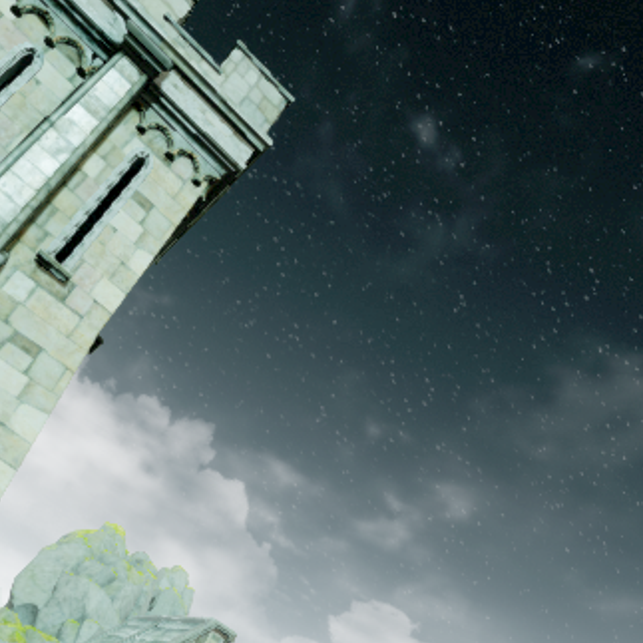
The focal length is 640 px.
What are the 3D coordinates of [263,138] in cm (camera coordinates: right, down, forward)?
(-101, -277, 1082)

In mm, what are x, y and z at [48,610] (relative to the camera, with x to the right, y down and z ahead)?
(-17629, 18537, 36545)

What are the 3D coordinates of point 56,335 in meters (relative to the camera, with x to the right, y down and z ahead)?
(-3.34, 0.19, 7.73)

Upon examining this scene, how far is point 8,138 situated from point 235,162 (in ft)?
11.1

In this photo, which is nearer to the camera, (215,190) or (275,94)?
(215,190)

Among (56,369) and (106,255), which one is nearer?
(56,369)

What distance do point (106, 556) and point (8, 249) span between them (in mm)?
39975

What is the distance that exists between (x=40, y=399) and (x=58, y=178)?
9.42 feet

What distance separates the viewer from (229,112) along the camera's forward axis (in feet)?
34.9

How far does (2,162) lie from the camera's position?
25.6 feet

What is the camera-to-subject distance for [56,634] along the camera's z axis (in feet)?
116

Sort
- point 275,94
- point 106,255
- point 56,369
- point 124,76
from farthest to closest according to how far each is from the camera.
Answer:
point 275,94 → point 124,76 → point 106,255 → point 56,369

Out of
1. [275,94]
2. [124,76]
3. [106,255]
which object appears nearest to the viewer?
[106,255]

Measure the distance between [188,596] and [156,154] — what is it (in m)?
60.0

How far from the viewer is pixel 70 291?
26.6 ft

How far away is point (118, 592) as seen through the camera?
3935 centimetres

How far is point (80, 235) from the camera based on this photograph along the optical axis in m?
12.1

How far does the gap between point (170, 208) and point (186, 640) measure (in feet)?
71.3

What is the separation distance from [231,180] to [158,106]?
1.51m

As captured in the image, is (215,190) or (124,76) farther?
(215,190)

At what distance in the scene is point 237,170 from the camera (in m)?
10.5

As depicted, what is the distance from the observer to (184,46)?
10613 millimetres

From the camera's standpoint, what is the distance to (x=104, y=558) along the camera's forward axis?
41.6 metres
